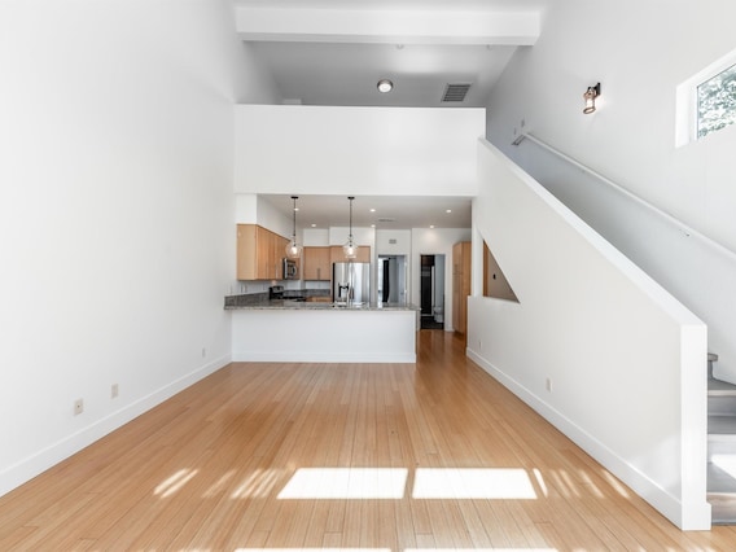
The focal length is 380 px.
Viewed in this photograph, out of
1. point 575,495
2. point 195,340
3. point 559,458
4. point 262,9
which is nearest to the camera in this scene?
point 575,495

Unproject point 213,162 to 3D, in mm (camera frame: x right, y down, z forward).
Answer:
(-1977, -1451, 4914)

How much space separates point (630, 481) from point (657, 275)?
186cm

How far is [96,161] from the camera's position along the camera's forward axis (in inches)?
115

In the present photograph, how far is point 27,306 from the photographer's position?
7.78 ft

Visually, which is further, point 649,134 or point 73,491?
point 649,134

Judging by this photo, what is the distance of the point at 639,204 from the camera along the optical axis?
11.3ft

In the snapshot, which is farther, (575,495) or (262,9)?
(262,9)

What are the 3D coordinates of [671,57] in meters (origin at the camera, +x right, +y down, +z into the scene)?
(2.64, -1.89, 3.21)

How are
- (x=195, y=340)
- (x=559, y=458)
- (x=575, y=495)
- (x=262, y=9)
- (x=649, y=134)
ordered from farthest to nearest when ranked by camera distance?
(x=262, y=9) > (x=195, y=340) > (x=649, y=134) > (x=559, y=458) > (x=575, y=495)

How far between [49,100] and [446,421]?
375 cm

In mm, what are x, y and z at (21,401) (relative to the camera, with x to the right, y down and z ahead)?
(-2067, 748, 2323)

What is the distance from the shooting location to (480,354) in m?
5.54

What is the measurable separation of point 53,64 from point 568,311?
4.07 meters

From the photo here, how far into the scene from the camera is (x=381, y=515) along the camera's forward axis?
2002 millimetres

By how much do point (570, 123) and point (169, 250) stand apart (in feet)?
16.5

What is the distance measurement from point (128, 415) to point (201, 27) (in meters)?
4.30

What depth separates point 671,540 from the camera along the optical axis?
1.77 meters

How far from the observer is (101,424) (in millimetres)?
2975

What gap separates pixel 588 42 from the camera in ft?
14.5

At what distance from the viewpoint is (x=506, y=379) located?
4358 millimetres

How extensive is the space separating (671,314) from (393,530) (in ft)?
6.01
